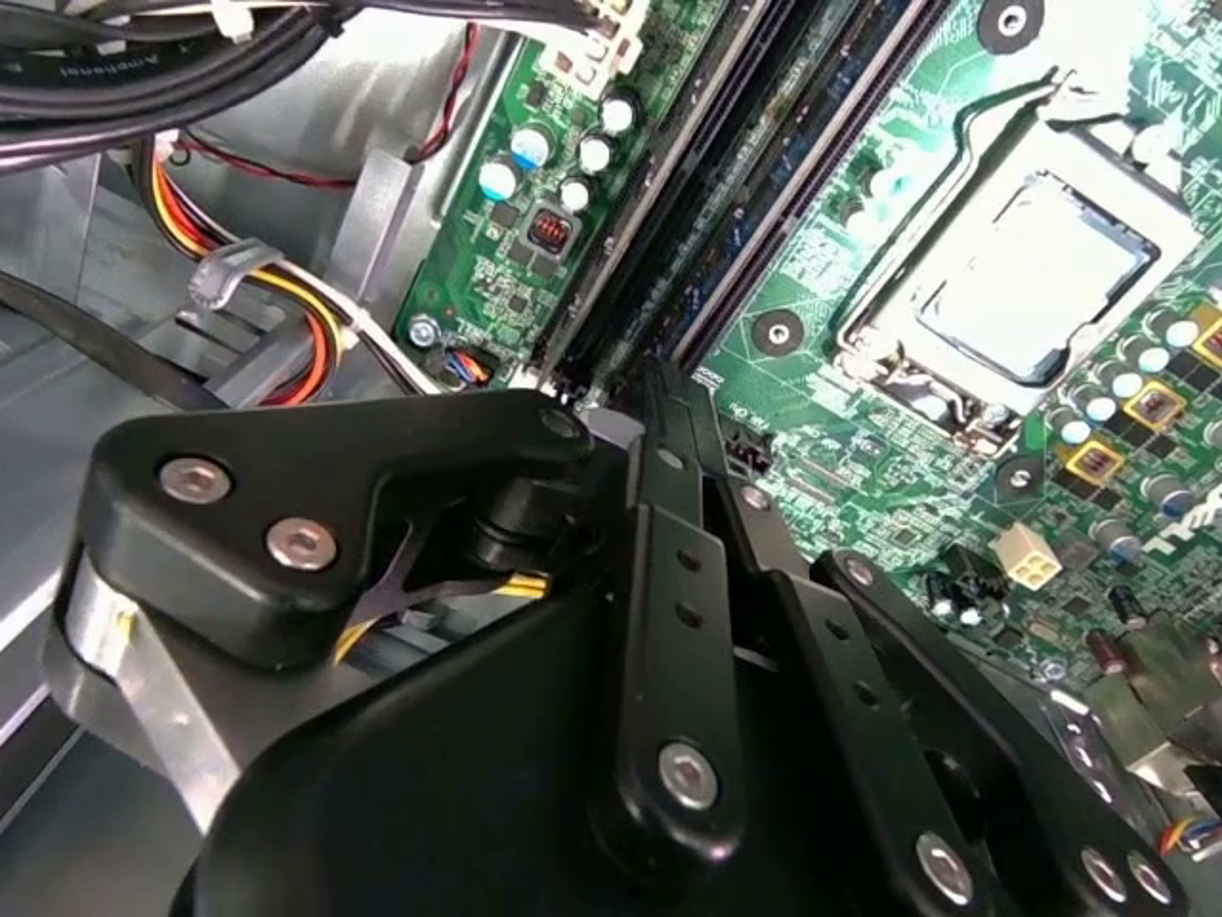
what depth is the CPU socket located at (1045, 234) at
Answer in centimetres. The range from the camera to the CPU socket located at (1045, 234) is 15.7 centimetres.
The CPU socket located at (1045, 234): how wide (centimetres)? Edge to edge, the CPU socket located at (1045, 234) spans 5.3 centimetres.
